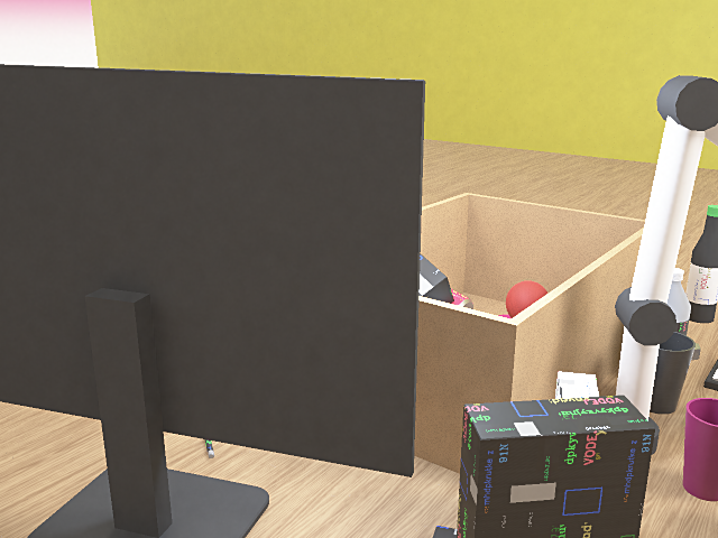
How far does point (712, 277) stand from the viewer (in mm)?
1315

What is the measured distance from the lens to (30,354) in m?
0.779

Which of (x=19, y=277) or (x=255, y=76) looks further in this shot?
(x=19, y=277)

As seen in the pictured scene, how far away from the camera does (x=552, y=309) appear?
2.821 ft

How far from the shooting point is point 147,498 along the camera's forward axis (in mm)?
750

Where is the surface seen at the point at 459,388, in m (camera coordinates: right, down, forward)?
(0.123, 0.146, 0.847)

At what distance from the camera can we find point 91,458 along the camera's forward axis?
925mm

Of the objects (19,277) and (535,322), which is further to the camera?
(535,322)

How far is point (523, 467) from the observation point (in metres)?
0.575

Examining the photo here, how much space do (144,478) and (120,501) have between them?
4.9cm

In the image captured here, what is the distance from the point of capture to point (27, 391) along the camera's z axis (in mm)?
798

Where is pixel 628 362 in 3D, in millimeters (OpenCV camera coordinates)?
(350, 122, 885)

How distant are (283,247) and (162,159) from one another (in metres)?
0.138

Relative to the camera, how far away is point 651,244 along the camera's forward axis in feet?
2.734

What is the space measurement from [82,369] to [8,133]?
250 mm

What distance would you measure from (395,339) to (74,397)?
0.379 metres

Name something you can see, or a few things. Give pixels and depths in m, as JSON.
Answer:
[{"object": "cup", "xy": [712, 446], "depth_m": 0.789}]
